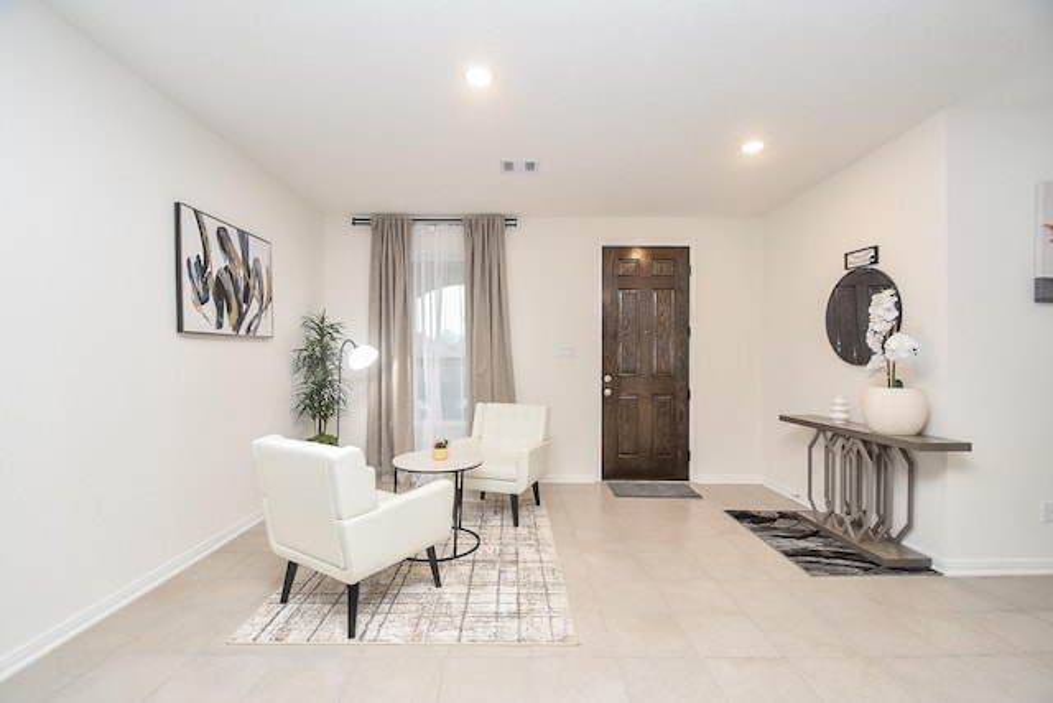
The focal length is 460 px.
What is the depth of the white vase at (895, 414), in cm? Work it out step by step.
Endpoints: (862, 410), (928, 410)
True span ≈ 39.0 cm
Span in the image = 928 − 862 = 66 px
Distance from the camera = focal length × true span ÷ span in the image = 460 × 39.0 ÷ 66 = 271.8 cm
